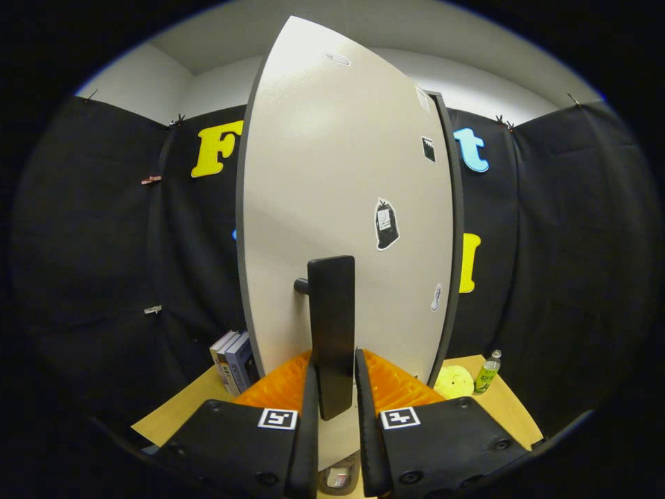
measured depth of the dark edge strip at pixel (x=456, y=235):
34.1 centimeters
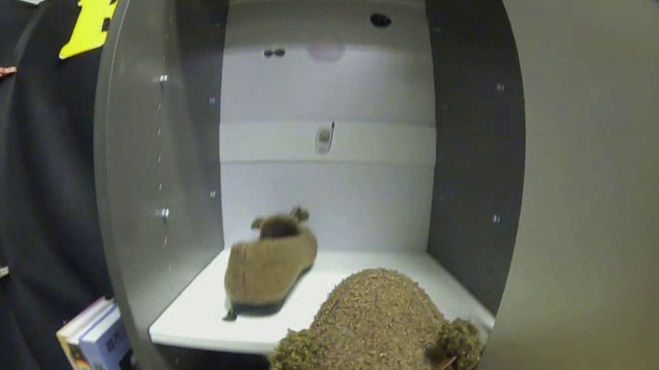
measured depth of the white shelf at pixel (x=327, y=277):
39.5 centimeters
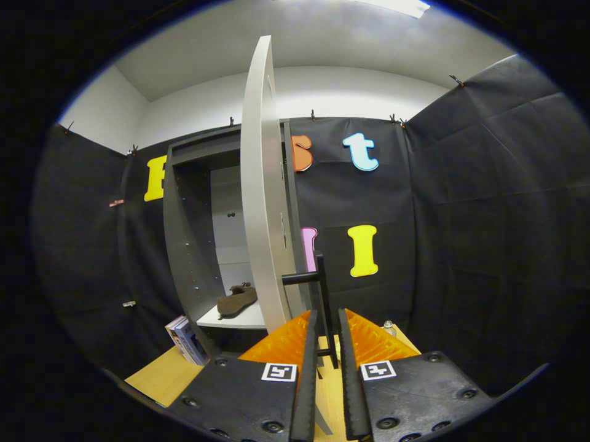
measured depth of the shelf at pixel (x=238, y=321):
51.2 centimeters
